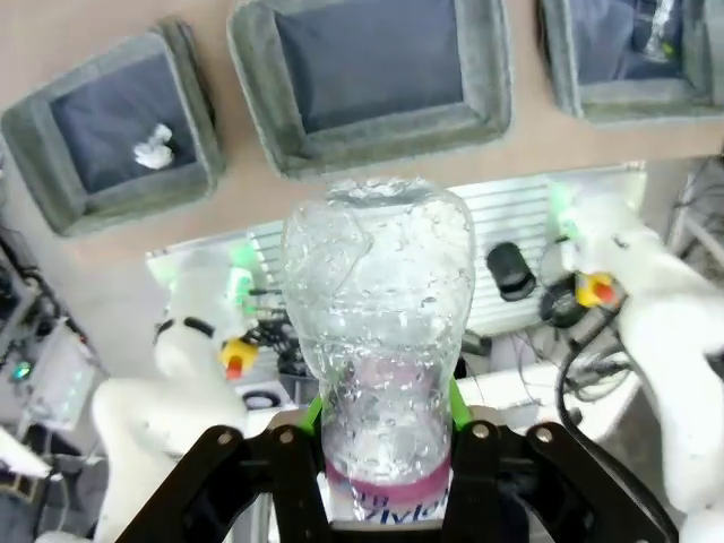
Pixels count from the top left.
the spot at pixel 92,48 z-depth - 38.8 centimeters
the spot at pixel 442,239 distance from viewpoint - 11.3 centimeters
the spot at pixel 529,394 vs the spot at pixel 364,98 nearer camera - the spot at pixel 364,98
farther from camera (the spot at pixel 70,406 vs the spot at pixel 669,480) - the spot at pixel 70,406
distance camera to the basket at 634,104 - 45.6 centimeters
the spot at pixel 661,45 z distance from camera - 37.9 centimeters
the basket at 634,104 distance from the spot at pixel 92,48 - 73.9 centimeters
